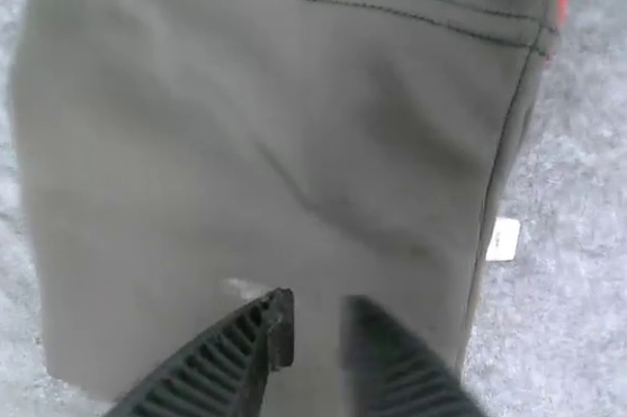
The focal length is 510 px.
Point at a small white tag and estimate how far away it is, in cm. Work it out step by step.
Pixel: (504, 238)
Edge pixels: (499, 261), (508, 218)
Size in pixels = √((508 - 499)² + (261 - 218)²) = 44 px
True size ≈ 1.9 cm
Distance from the camera = focal length × true size / size in pixels = 510 × 1.9 / 44 = 22.0 cm
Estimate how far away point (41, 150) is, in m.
0.174
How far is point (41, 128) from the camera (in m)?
0.172
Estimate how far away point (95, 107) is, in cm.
16.8
